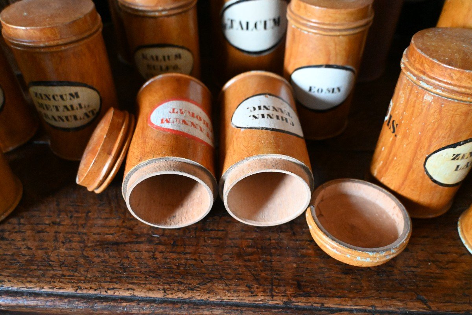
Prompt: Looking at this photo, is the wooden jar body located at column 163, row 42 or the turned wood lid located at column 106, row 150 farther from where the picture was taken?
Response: That would be the wooden jar body.

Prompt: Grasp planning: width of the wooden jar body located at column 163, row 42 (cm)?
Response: Looks like 8.0 centimetres.

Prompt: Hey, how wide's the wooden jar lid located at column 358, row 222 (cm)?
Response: Something like 8.4 centimetres.

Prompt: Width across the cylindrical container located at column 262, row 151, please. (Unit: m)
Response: The cylindrical container located at column 262, row 151: about 0.070 metres.

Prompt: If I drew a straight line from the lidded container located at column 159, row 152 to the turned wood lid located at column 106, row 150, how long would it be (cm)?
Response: Estimated: 5.6 centimetres.

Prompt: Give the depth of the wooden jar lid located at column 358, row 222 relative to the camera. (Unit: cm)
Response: I'd say 47.2 centimetres.

